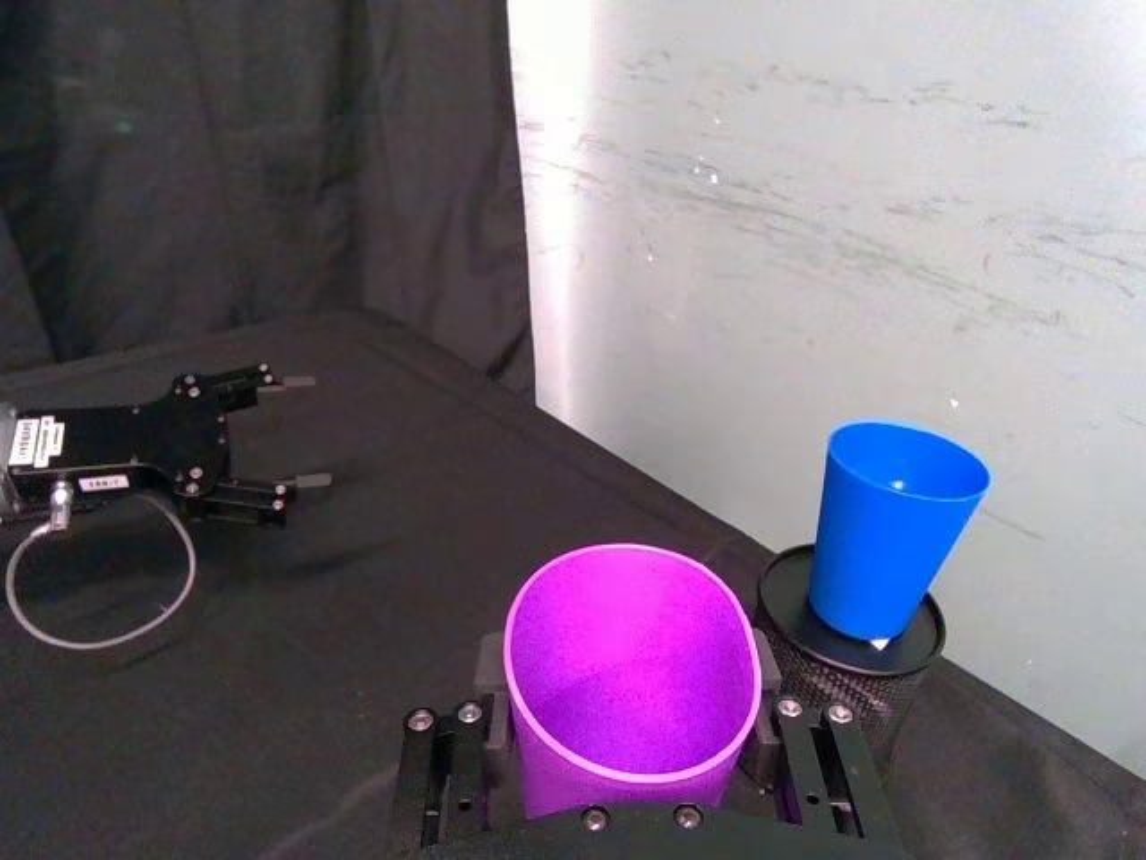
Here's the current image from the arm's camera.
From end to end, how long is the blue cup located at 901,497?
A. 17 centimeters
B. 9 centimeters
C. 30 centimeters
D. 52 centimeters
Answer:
B
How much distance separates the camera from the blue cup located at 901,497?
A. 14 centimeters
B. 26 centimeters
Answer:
B
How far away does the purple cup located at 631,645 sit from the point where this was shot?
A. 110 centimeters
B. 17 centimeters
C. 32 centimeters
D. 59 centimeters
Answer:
B
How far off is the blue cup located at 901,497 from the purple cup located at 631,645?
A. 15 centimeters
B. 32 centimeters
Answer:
A
